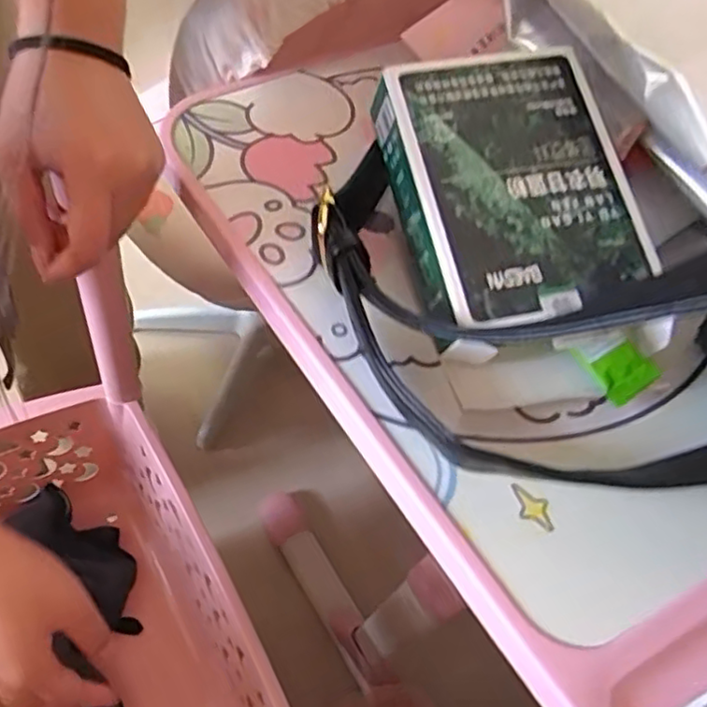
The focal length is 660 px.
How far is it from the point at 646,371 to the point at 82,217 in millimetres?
268

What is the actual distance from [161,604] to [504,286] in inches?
16.30

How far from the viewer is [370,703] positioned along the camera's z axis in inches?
33.92

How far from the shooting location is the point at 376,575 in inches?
39.63

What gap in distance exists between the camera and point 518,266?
1.061 ft

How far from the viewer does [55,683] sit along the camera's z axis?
1.030 ft

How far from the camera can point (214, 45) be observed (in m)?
0.428

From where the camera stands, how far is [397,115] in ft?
1.129

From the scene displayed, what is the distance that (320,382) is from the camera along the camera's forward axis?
1.060 ft

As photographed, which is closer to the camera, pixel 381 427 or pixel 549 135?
pixel 381 427

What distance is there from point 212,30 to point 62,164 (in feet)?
0.590

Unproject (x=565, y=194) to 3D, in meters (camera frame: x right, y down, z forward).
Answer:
(0.095, -0.073, 0.344)

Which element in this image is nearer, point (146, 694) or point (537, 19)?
point (537, 19)

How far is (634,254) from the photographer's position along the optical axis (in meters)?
0.341

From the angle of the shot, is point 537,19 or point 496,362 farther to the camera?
point 537,19

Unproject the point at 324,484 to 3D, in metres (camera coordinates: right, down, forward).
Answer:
(-0.057, 0.221, 1.088)

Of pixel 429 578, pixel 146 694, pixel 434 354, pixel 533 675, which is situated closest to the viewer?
pixel 533 675

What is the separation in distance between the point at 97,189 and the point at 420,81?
0.548 feet

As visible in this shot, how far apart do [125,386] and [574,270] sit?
32.9 centimetres

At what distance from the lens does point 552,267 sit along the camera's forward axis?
326 mm

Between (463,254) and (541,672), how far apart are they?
0.177m

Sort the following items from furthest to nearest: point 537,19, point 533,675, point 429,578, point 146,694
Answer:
point 429,578 → point 146,694 → point 537,19 → point 533,675

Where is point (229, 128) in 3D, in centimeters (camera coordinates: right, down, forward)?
(-8.1, -13.9, 41.4)
